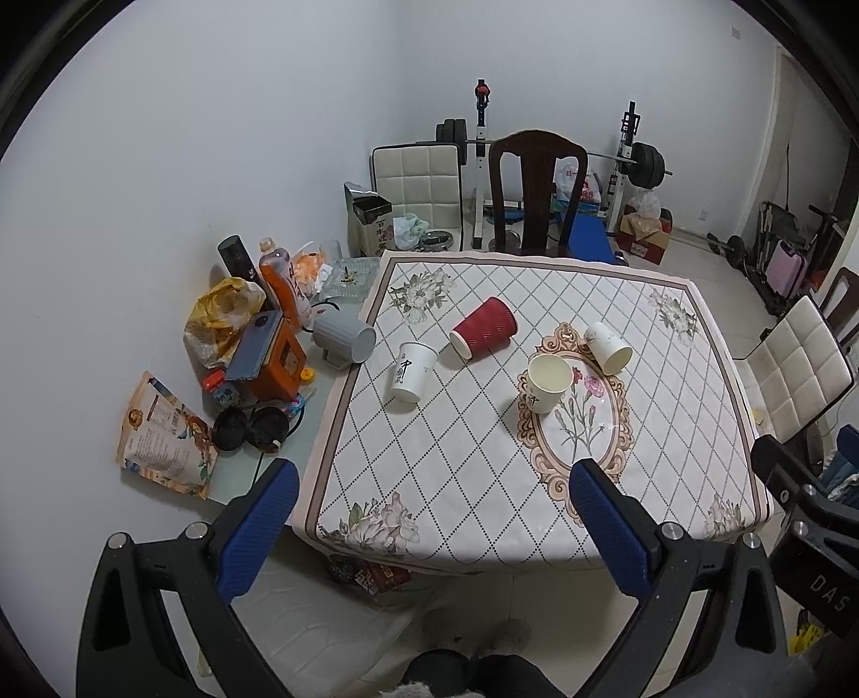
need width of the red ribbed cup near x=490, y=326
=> 7.5 centimeters
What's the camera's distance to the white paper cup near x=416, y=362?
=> 54.1 centimeters
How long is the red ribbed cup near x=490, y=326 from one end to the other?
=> 12.1 centimeters
